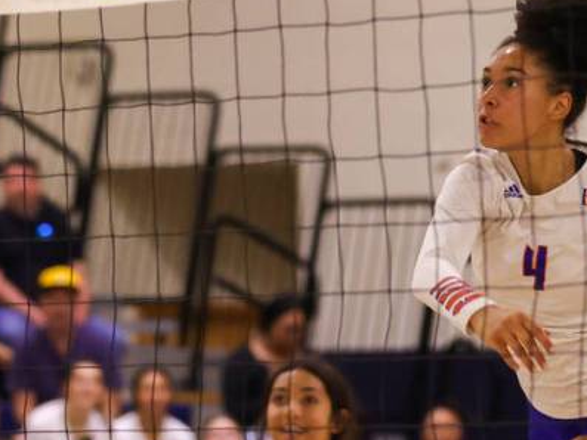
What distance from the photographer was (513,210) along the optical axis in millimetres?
8013

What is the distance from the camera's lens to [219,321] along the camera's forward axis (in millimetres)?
20244

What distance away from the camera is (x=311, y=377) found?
30.4 feet

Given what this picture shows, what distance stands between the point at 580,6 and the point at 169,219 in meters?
12.7

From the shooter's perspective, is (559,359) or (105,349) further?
(105,349)

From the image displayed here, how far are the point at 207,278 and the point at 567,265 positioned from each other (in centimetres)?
910

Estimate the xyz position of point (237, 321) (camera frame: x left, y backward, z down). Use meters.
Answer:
(0.33, -20.08, 0.59)

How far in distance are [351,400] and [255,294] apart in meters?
10.2

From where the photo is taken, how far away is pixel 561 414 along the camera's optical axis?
8.07 metres

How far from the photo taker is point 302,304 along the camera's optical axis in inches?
710

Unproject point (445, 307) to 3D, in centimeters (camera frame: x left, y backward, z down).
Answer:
(-33, -749, 19)

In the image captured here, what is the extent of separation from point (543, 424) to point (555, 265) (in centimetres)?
41

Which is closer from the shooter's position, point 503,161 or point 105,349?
point 503,161

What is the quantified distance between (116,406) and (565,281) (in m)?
8.00

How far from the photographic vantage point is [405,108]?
19859 millimetres

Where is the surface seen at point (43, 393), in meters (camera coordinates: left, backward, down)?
(1.17, -16.20, 0.81)

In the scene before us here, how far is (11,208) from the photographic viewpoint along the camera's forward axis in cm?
1750

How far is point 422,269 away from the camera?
7690 millimetres

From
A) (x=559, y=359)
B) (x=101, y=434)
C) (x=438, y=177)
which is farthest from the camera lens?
(x=438, y=177)

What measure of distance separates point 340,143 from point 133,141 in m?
1.48

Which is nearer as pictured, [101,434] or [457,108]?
[101,434]

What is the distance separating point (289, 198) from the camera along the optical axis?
20.5 metres

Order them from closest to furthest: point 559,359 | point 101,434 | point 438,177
point 559,359 → point 101,434 → point 438,177
